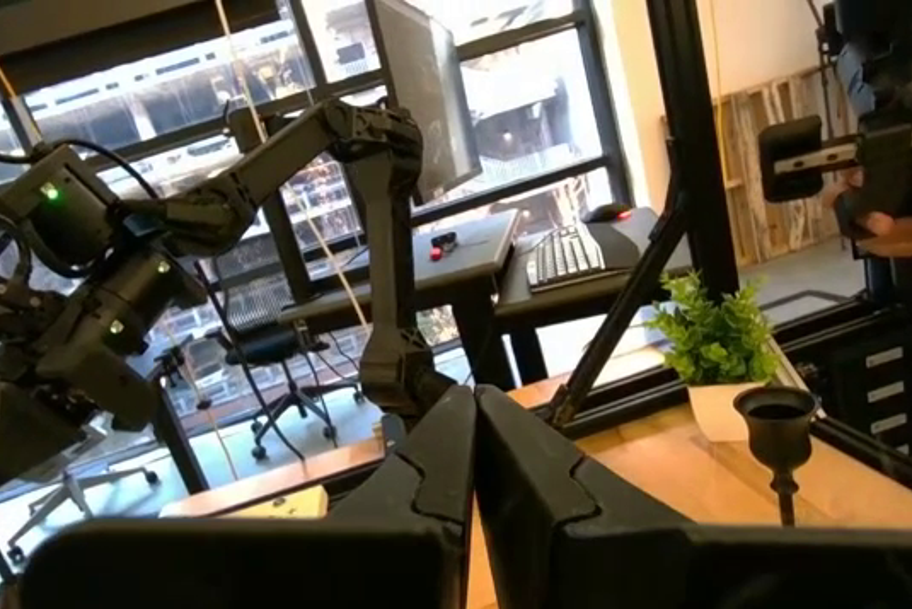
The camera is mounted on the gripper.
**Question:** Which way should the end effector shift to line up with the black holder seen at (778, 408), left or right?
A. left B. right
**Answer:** B

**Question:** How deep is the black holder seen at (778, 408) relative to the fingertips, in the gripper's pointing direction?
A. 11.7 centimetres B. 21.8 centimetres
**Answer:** A

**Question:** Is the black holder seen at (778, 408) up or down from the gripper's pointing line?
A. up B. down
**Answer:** B

